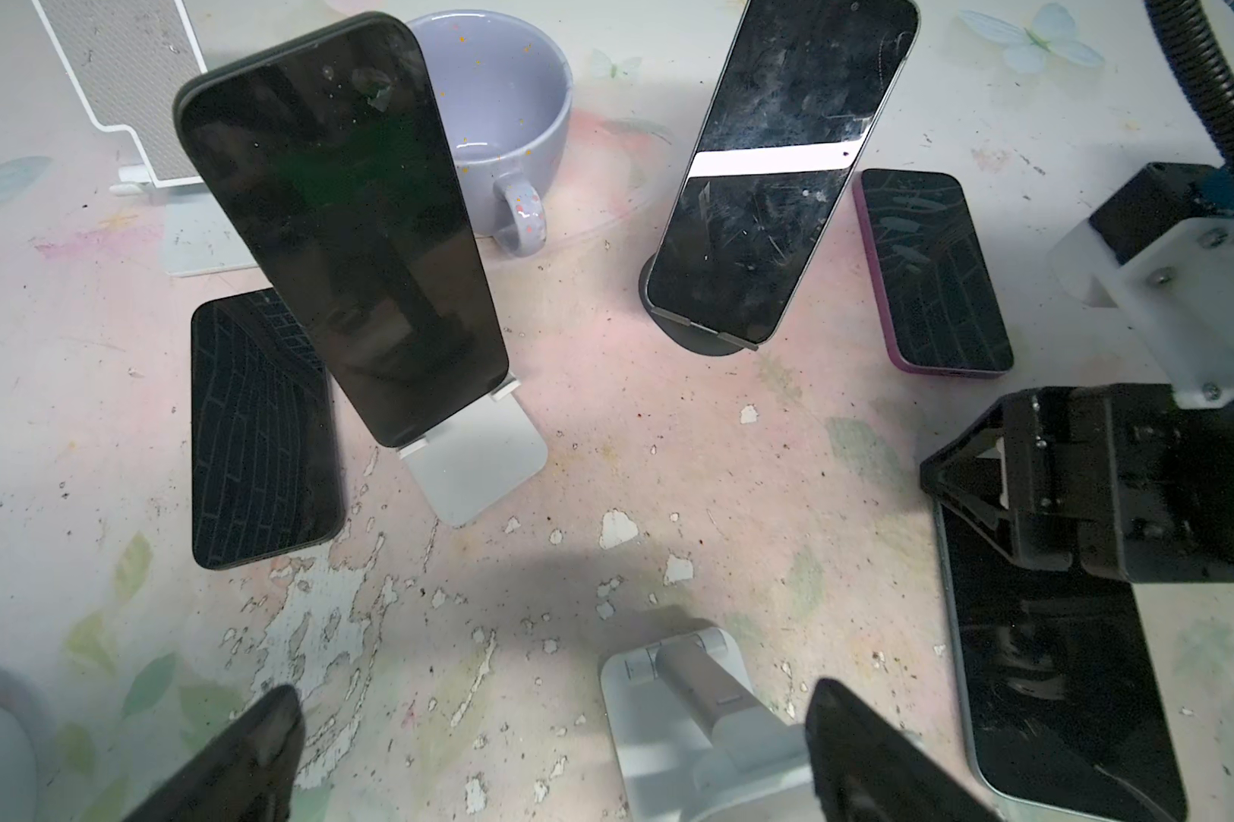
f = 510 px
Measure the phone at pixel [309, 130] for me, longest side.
5.7 inches.
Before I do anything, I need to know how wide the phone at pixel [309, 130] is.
2.8 inches.
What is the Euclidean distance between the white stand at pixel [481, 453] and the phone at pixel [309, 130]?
6.3 inches.
